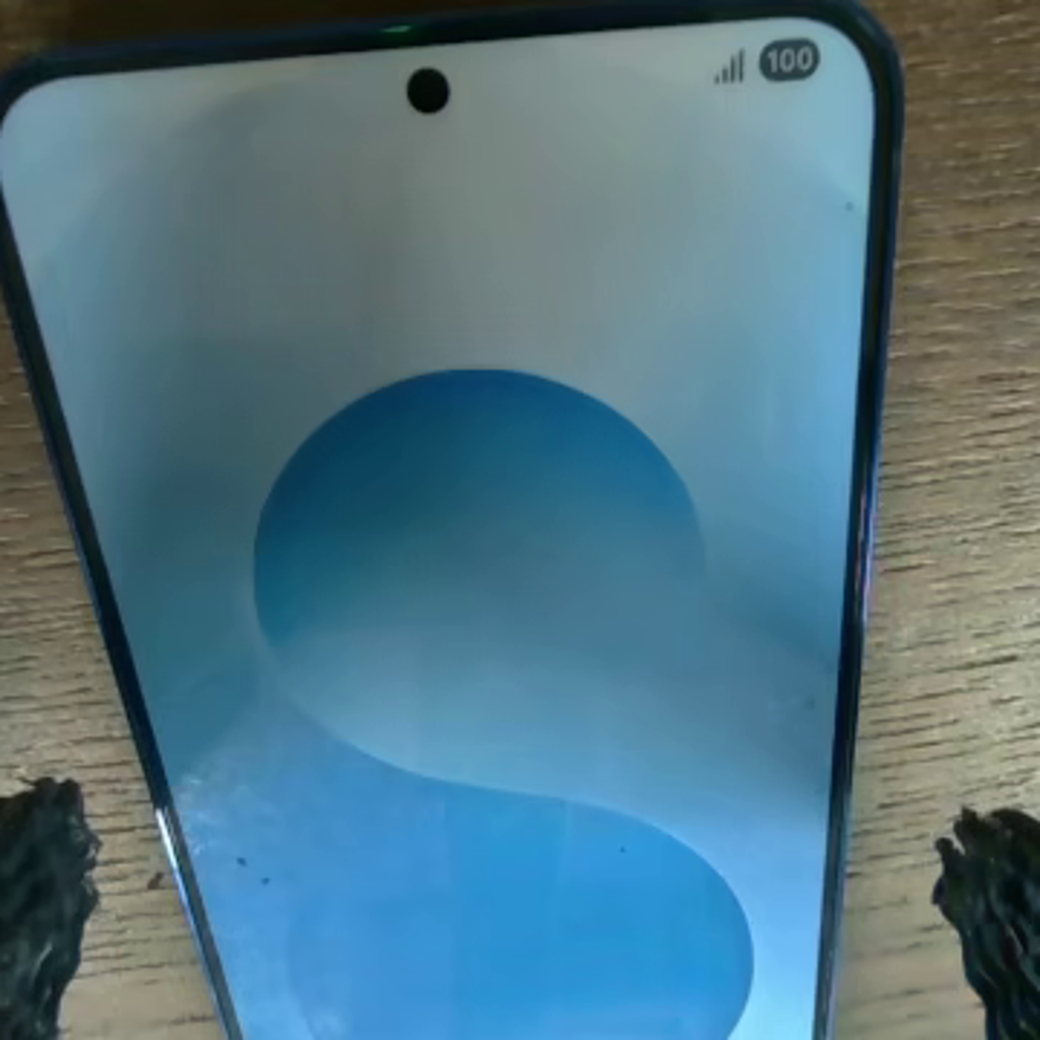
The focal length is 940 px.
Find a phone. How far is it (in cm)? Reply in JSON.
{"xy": [443, 270], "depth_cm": 8.0}
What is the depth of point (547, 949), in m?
0.110
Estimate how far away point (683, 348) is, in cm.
8.3
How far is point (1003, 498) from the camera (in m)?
0.102
